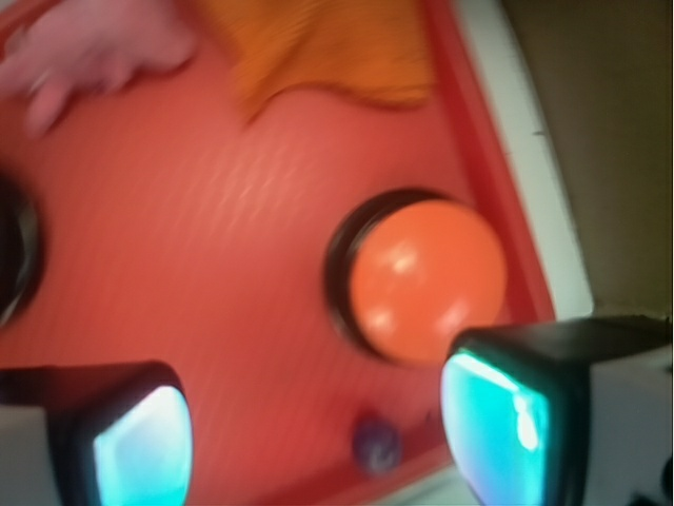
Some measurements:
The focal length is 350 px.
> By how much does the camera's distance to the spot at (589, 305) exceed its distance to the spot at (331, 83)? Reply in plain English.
Approximately 4.3 cm.
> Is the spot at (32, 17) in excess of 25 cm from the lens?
Nope
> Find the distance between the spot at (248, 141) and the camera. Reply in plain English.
It's roughly 16.6 cm from the lens.
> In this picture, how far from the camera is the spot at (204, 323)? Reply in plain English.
17.0 cm, roughly.
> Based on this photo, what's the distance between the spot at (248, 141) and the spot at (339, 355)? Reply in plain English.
It's about 11.6 cm.
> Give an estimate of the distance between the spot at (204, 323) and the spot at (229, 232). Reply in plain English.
About 4.6 cm.
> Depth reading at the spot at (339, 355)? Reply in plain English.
The camera is 18.0 cm from the spot at (339, 355).
